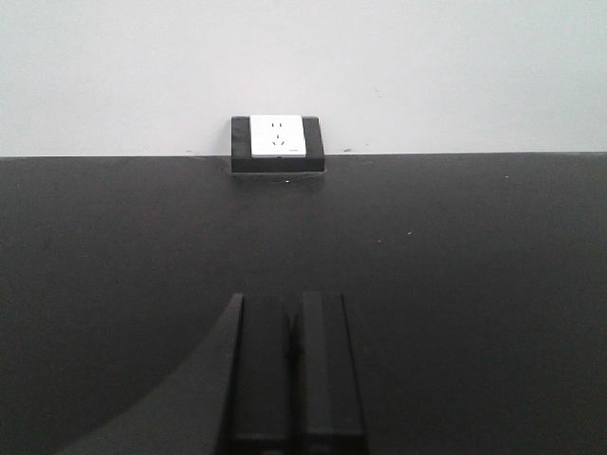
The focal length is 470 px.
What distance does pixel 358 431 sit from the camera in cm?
7.7

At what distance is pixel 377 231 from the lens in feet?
1.839

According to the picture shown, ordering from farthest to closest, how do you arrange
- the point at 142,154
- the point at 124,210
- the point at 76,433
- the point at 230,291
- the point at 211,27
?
the point at 142,154 > the point at 211,27 > the point at 124,210 > the point at 230,291 > the point at 76,433

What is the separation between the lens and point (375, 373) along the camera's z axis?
9.2cm

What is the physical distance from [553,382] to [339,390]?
0.332 metres

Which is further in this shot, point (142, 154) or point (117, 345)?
point (142, 154)

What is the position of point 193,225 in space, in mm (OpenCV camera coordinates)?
(-120, 22, 562)

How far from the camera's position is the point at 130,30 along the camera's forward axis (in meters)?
0.709

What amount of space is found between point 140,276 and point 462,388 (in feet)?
0.987

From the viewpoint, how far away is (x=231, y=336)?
100 mm

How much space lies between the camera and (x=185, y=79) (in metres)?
0.750

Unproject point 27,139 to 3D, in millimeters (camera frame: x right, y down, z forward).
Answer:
(-426, -108, 759)

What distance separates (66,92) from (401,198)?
1.760 feet

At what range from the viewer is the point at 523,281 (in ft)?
1.550

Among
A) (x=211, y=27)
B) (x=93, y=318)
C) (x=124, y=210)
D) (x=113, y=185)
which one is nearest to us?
(x=93, y=318)

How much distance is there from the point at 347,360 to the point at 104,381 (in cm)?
29.7

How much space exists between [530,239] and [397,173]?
24.2 cm

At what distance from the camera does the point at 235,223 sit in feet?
1.873

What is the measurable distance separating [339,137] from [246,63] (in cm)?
20.4

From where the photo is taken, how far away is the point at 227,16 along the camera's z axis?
0.717 m

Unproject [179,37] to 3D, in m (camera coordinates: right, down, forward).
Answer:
(-0.174, -0.260, 0.722)

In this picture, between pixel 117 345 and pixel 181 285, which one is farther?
pixel 181 285

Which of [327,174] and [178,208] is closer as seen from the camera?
[178,208]
